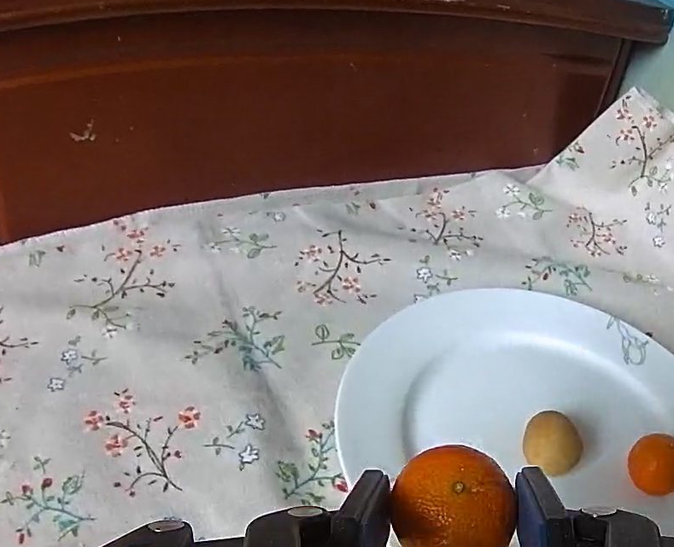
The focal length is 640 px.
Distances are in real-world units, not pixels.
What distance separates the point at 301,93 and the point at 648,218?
268 mm

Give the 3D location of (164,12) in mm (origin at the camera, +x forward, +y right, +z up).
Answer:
(298, -92, 132)

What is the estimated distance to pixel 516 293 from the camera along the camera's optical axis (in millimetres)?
355

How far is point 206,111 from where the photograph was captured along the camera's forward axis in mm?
358

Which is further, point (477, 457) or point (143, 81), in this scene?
point (143, 81)

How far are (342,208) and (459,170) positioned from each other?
0.098m

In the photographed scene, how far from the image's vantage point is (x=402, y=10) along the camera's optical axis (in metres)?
0.341

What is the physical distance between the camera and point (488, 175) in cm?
45.9

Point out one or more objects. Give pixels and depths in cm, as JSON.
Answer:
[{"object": "floral cloth", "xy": [132, 340], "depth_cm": 31.4}, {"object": "white plate", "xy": [500, 357], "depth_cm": 32.8}, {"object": "large orange", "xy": [454, 508], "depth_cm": 13.3}]

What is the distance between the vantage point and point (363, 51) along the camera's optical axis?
367 mm

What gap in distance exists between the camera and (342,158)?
16.34 inches

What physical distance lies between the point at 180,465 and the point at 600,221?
351 millimetres

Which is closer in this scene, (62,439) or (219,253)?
(62,439)

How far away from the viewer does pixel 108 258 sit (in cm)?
35.8

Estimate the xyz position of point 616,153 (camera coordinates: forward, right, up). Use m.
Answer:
(0.431, 0.201, 0.092)

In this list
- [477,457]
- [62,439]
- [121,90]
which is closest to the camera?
[477,457]

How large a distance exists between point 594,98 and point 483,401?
0.925 ft

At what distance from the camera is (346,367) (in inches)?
11.73
